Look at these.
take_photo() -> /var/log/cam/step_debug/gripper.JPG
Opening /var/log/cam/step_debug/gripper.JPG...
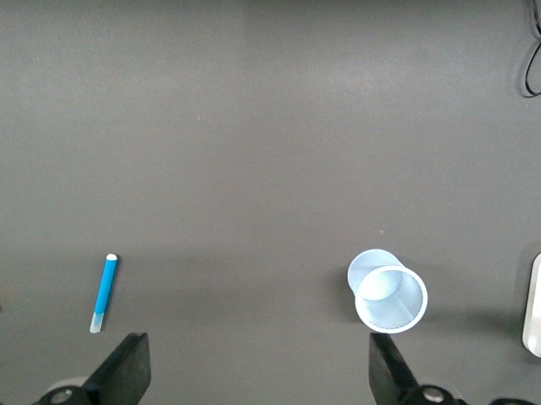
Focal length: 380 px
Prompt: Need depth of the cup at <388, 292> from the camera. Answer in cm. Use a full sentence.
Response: The estimated depth of the cup at <388, 292> from the camera is 53.0 centimeters.

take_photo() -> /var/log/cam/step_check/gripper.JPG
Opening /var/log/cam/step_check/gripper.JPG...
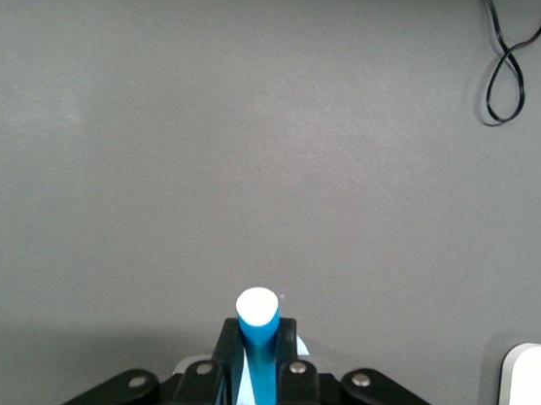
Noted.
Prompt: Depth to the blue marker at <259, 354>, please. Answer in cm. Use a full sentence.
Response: The blue marker at <259, 354> appears at a camera distance of 14.5 centimeters.

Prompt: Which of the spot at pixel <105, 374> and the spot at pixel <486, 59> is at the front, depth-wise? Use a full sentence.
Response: Of the spot at pixel <105, 374> and the spot at pixel <486, 59>, the one in front from the camera's view is the spot at pixel <105, 374>.

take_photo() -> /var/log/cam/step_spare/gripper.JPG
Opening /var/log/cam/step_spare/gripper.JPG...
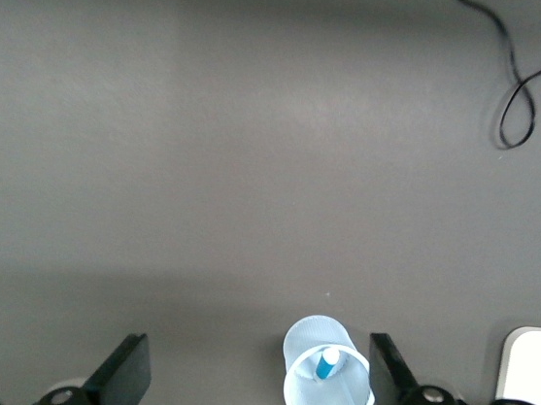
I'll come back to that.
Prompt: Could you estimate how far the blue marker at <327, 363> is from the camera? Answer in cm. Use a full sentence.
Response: The blue marker at <327, 363> appears at a camera distance of 40.8 centimeters.

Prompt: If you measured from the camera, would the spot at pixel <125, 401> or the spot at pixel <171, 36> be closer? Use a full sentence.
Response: In this photo, of the spot at pixel <125, 401> and the spot at pixel <171, 36>, the one closer to the camera is the spot at pixel <125, 401>.

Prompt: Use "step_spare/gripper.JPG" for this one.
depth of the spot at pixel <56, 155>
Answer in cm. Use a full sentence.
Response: The estimated depth of the spot at pixel <56, 155> from the camera is 43.4 centimeters.

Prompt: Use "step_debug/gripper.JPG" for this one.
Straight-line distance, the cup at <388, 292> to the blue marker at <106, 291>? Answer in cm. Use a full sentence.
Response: The vector from the cup at <388, 292> to the blue marker at <106, 291> has a length of 42.4 centimeters.

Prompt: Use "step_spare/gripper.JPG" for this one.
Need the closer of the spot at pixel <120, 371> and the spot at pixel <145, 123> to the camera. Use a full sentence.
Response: The spot at pixel <120, 371> and the spot at pixel <145, 123> differ in depth, and the closer of them is the spot at pixel <120, 371>.

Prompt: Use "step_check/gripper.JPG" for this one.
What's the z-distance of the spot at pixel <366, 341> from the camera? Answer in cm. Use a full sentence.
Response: The z-distance from the camera to the spot at pixel <366, 341> is 34.9 centimeters.

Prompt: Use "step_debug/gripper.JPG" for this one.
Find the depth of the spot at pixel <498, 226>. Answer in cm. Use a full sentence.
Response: Looking through the camera, the spot at pixel <498, 226> is about 53.6 centimeters away.

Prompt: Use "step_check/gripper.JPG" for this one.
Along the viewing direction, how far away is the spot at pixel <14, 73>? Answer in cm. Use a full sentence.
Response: The distance between the camera and the spot at pixel <14, 73> comes out to 34.2 centimeters.

